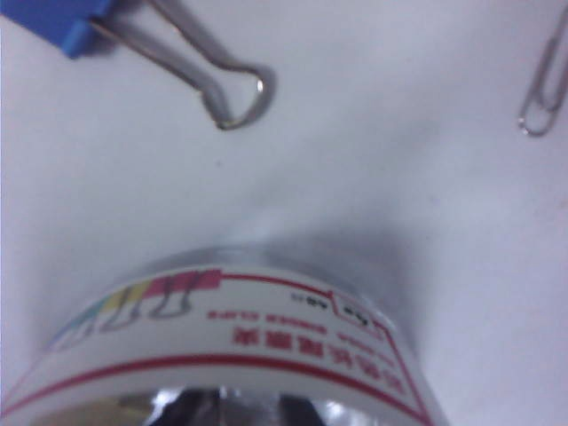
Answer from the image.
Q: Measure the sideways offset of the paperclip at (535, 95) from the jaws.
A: 6.1cm to the right, approximately.
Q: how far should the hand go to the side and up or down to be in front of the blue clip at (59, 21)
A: Needs 3.3cm to the left and 7.3cm up to point at the blue clip at (59, 21).
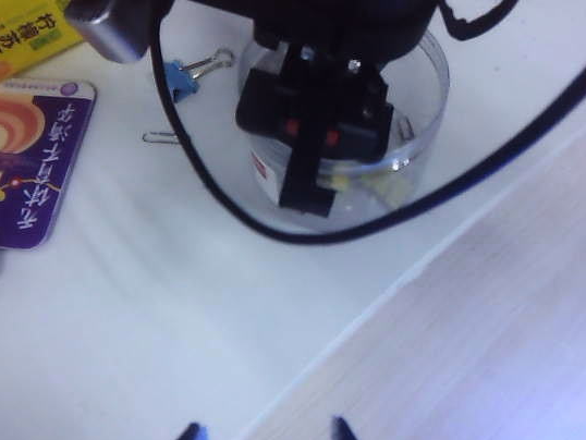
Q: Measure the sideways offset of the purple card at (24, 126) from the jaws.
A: 16.3cm to the left, approximately.
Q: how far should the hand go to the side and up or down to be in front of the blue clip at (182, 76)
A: Needs 7.6cm to the left and 1.8cm up to point at the blue clip at (182, 76).
